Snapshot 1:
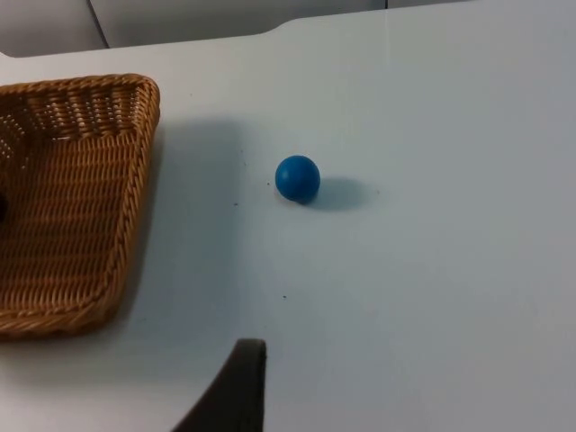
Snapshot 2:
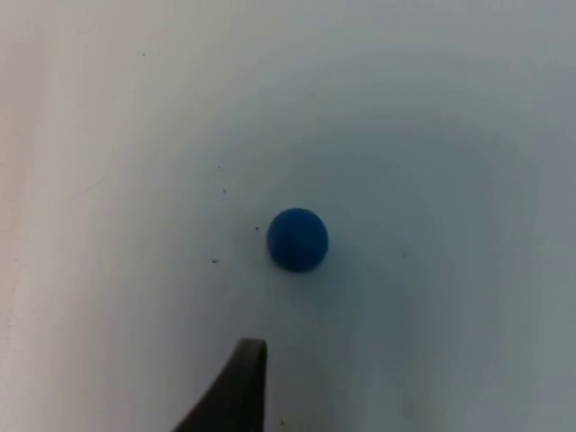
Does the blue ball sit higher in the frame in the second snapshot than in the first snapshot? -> no
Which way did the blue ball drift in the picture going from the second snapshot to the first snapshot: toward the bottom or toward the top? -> toward the top
